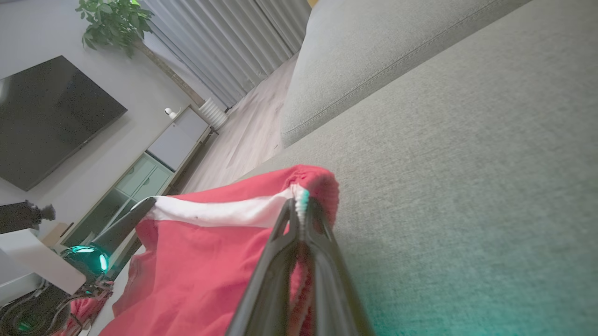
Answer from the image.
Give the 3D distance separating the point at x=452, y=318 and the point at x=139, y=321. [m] Roughly 0.239 metres in a straight line.
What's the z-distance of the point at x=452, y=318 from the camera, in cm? The camera is 8.3 centimetres from the point at x=452, y=318.
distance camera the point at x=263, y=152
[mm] Close to 1494 millimetres.
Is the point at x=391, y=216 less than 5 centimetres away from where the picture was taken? No.
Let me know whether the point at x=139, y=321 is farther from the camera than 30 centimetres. No.
